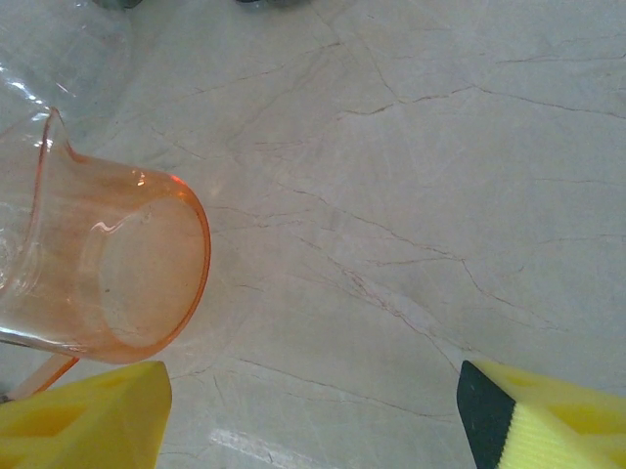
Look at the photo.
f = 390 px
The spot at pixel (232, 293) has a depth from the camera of 21.3 centimetres.
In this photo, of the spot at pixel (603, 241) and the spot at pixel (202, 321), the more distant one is the spot at pixel (202, 321).
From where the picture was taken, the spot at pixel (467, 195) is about 17.7 centimetres away.
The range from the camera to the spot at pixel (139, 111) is 27.7 centimetres.
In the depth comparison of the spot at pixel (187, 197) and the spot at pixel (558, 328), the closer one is the spot at pixel (558, 328).
